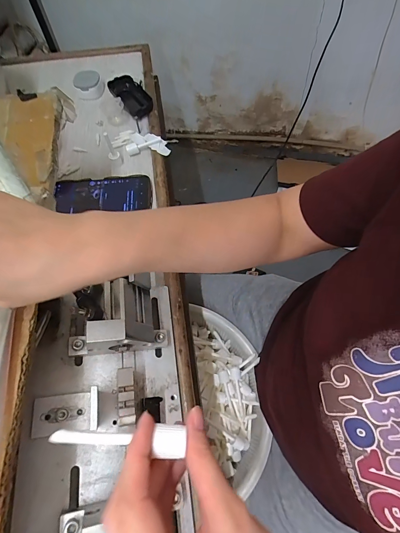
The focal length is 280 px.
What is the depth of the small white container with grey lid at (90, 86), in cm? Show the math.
Edge pixels: (73, 84), (104, 84)
Actual span across the line of sight ≈ 6.5 cm
Span in the image = 104 - 73 = 31 px
Depth = focal length × actual span / span in the image = 280 × 6.5 / 31 = 58.7 cm
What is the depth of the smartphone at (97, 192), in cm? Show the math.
Edge pixels: (55, 198), (152, 191)
Actual span across the line of sight ≈ 16.2 cm
Span in the image = √((152 - 55)² + (198 - 191)²) = 97 px
Depth = focal length × actual span / span in the image = 280 × 16.2 / 97 = 46.8 cm
